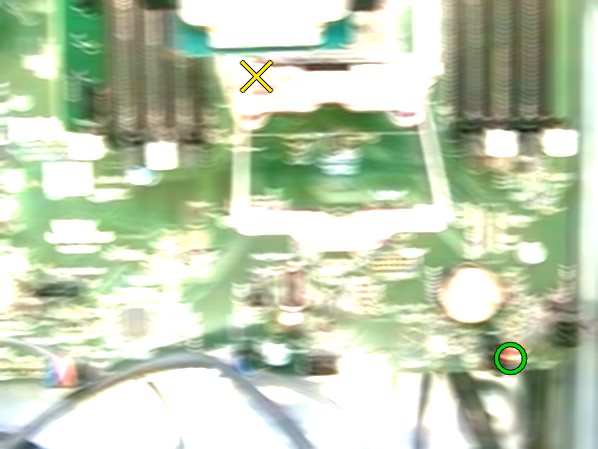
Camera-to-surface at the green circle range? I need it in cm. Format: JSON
{"estimate_cm": 20}

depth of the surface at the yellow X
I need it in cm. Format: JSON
{"estimate_cm": 21}

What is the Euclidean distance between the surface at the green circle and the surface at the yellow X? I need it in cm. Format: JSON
{"estimate_cm": 13}

